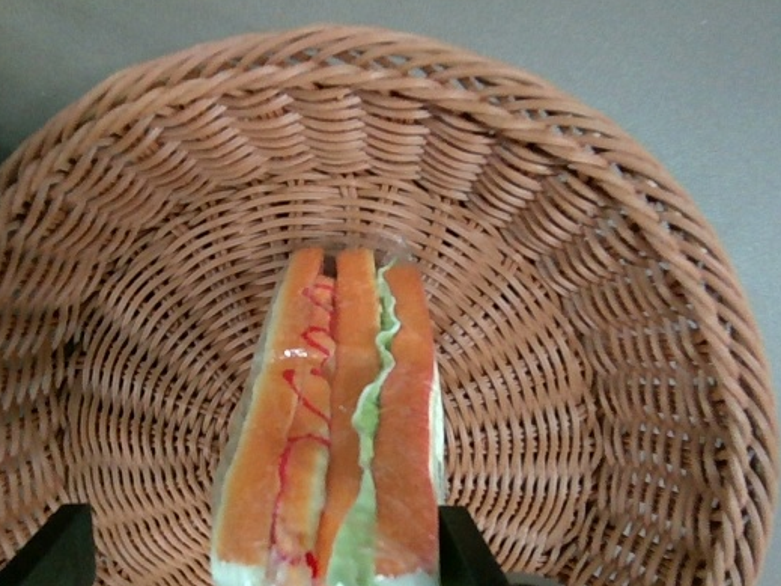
**Question:** Compared with the jaws, is the basket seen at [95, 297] on the left or the right?
**Answer:** Left

**Question:** Wrist camera view: which way, up or down, to aim the gripper at the basket?
**Answer:** Up

**Question:** Estimate how far from the lens the basket is.
**Answer:** Approximately 9.1 in

